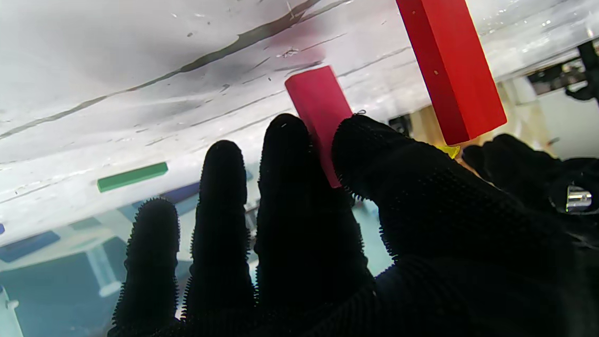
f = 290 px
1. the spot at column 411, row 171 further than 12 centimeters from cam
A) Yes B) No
B)
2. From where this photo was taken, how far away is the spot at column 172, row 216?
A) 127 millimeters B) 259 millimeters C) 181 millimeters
A)
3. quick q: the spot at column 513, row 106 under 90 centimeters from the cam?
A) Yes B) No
B)
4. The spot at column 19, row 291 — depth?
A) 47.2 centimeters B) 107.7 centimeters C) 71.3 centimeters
A)
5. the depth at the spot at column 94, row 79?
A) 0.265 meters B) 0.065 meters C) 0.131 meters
B)
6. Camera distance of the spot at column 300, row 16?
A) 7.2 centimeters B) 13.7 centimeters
A)
